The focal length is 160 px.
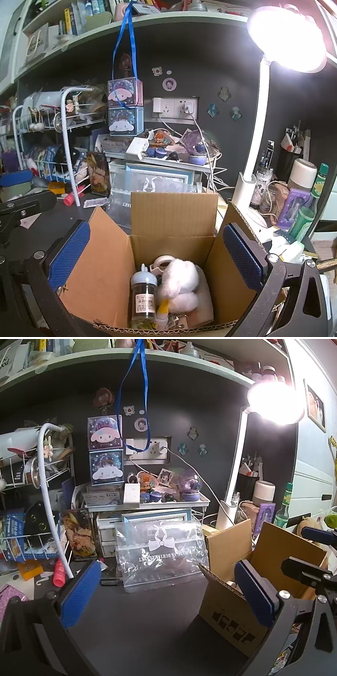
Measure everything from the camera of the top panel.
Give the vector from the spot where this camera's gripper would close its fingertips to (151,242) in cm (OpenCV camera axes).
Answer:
(-1.5, 7.2, 10.3)

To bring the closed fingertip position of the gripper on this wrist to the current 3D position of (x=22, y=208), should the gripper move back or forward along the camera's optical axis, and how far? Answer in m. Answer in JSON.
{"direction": "back", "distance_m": 0.041}

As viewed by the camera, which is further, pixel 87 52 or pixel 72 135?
pixel 72 135

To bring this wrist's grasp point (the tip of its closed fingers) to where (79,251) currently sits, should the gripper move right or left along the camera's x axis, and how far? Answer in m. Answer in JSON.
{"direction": "left", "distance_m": 0.044}

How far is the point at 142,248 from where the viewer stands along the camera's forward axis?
0.766 feet

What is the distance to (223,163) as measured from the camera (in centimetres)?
55.5

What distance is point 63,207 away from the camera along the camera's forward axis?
431 millimetres

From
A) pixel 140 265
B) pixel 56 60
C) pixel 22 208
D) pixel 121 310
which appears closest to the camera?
pixel 22 208

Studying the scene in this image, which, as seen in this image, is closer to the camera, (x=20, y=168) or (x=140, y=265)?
(x=140, y=265)

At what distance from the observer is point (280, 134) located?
456mm

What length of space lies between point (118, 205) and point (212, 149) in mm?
300

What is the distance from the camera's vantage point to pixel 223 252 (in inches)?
7.61

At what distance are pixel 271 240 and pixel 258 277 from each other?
0.977 ft

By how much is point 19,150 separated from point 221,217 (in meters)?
0.795

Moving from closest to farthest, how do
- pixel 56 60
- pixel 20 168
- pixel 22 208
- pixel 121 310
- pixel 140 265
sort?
pixel 22 208, pixel 121 310, pixel 140 265, pixel 56 60, pixel 20 168

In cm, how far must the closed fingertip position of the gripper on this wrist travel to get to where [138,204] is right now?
10.1

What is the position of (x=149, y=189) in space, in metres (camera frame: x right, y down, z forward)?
(-0.047, 0.054, 0.398)

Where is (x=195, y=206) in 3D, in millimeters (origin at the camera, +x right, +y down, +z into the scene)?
(40, 55, 226)

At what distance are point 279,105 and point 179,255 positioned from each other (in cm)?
55.3

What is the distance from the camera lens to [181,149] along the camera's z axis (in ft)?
1.539

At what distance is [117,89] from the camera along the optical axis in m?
0.400

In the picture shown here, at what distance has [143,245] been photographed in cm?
23.1

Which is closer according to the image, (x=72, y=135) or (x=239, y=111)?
(x=239, y=111)

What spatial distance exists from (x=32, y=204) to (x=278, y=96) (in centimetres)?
65.9

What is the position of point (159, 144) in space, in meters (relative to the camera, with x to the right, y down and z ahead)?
(-0.027, -0.071, 0.467)

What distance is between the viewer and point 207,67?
1.491 ft

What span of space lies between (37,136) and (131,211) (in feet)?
2.210
